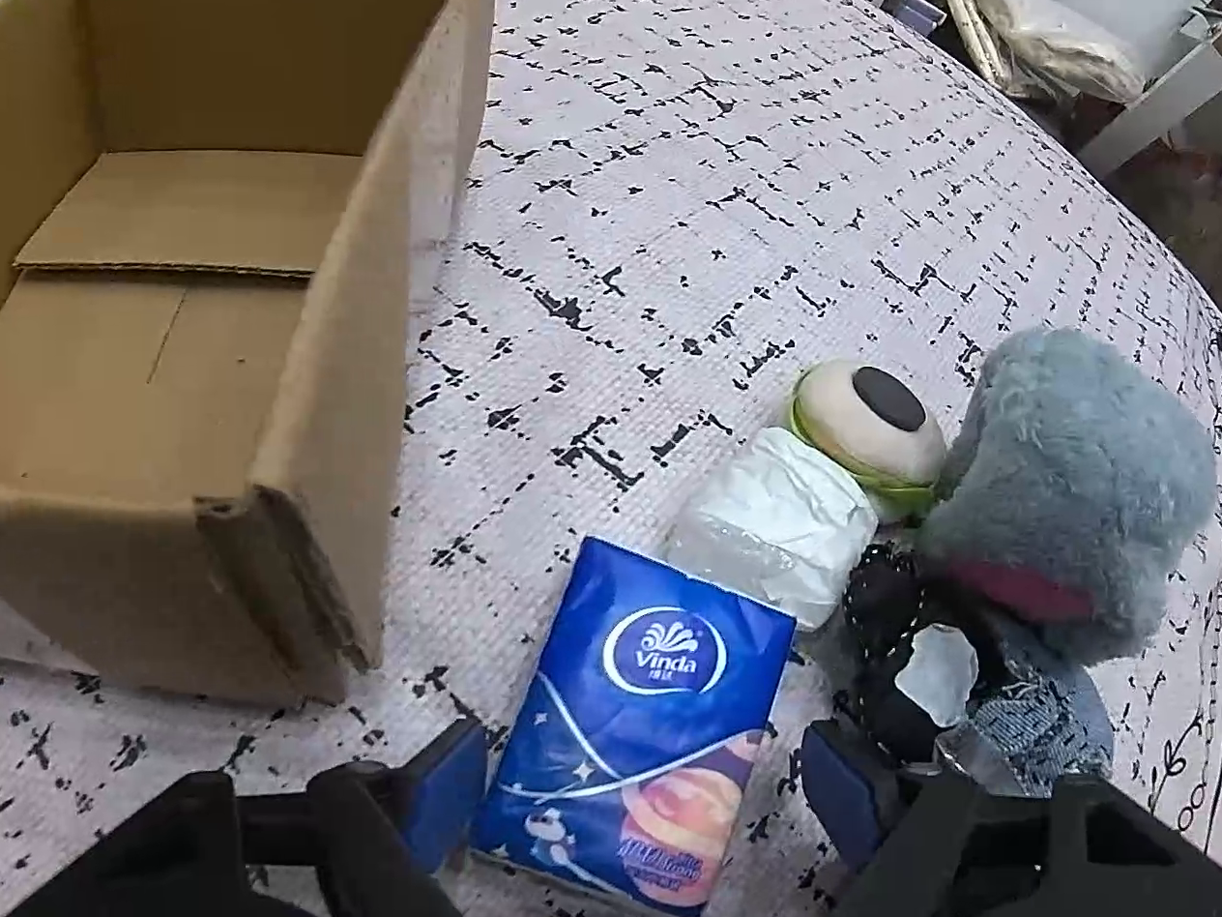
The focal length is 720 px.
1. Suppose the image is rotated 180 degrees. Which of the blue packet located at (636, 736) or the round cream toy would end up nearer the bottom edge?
The round cream toy
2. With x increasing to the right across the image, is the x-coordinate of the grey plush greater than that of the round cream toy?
Yes
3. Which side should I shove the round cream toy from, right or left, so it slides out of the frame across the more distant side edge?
Right
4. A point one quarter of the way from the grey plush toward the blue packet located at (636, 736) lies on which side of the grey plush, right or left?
Left
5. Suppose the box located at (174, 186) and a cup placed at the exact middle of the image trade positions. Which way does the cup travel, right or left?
Left
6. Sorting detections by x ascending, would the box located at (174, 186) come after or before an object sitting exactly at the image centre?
Before
